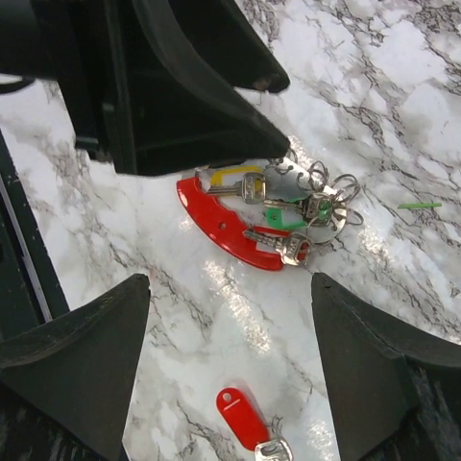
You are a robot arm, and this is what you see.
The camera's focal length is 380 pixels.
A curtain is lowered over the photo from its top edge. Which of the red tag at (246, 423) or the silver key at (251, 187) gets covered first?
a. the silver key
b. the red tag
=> a
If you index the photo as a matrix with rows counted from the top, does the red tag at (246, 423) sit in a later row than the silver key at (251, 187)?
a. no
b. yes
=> b
